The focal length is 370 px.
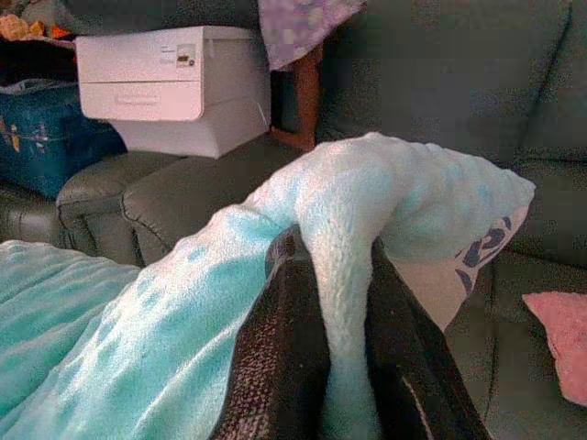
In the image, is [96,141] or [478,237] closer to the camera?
[478,237]

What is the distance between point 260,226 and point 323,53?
1.02 m

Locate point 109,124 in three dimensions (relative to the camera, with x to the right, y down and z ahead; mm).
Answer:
(-517, -262, 1023)

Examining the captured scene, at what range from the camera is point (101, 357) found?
0.11m

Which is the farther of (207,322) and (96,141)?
(96,141)

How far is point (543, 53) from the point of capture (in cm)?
83.7

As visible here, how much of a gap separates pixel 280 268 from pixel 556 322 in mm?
687

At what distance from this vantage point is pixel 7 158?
1019 mm

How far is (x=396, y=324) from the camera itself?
61 millimetres

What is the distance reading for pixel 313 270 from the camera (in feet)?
0.23

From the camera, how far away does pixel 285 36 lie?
0.95 meters

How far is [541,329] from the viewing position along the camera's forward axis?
0.65 metres

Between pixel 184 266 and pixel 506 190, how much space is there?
0.440 ft

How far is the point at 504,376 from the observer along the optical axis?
1.857 ft

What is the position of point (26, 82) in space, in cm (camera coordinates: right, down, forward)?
(-71.4, -36.1, 96.7)

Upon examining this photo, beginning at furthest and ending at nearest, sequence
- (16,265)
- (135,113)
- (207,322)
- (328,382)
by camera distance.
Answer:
(135,113)
(16,265)
(207,322)
(328,382)

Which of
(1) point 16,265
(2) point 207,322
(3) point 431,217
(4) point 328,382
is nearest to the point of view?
(4) point 328,382

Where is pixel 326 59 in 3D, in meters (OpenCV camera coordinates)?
(0.094, -0.442, 1.018)

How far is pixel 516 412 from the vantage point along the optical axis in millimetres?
523

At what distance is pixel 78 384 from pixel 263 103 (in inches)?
42.11

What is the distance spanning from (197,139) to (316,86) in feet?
1.28

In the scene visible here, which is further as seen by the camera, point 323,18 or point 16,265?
point 323,18

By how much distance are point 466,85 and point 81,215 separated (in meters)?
1.00
